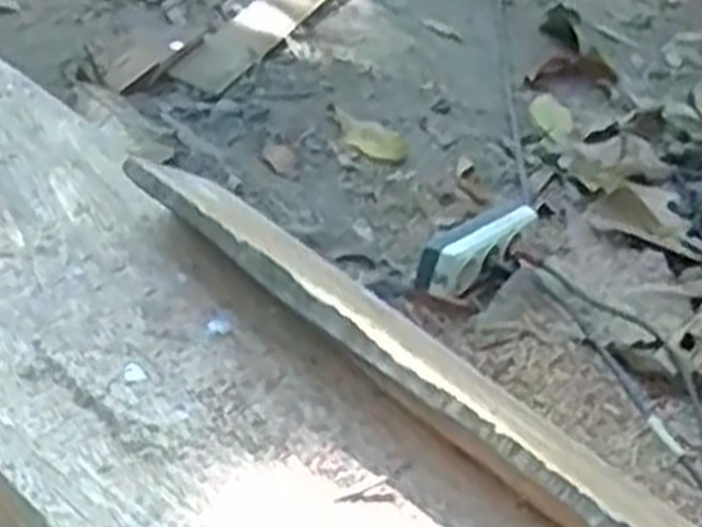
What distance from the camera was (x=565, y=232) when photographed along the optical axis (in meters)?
1.263

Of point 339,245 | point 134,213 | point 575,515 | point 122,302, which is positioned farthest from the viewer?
point 339,245

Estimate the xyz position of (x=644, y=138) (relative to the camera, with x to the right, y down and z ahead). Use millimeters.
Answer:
(378, -161, 1469)

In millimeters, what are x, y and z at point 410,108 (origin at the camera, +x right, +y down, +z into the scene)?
(77, -201, 1455)

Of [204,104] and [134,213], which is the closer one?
[134,213]

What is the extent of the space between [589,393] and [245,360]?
25.94 inches

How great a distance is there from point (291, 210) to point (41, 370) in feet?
2.630

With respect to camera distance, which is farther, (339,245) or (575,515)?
(339,245)

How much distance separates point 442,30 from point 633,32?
0.308m

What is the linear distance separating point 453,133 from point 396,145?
0.099 meters

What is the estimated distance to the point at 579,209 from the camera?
129.3cm

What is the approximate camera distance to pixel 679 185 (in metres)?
1.382

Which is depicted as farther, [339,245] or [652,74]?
[652,74]

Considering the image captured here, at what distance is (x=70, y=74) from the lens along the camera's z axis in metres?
1.349

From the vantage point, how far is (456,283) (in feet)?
3.647

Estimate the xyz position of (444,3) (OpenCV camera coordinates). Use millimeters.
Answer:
(146, -410, 1787)

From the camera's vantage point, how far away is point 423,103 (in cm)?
147.5

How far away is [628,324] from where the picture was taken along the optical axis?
110.0 cm

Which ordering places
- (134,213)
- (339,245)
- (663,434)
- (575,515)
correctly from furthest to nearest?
(339,245), (663,434), (134,213), (575,515)

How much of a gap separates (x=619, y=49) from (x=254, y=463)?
1.431 meters

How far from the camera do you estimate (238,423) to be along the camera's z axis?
401 mm

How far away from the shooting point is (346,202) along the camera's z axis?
124.1cm

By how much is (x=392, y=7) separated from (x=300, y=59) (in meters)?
0.291
